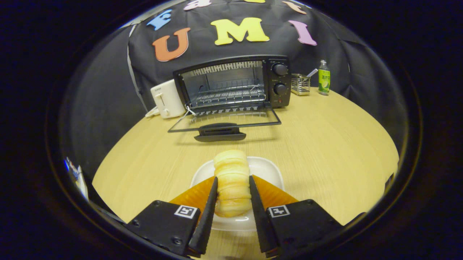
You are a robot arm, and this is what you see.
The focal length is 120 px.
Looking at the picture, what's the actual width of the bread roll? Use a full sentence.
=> The estimated width of the bread roll is 3.6 cm.
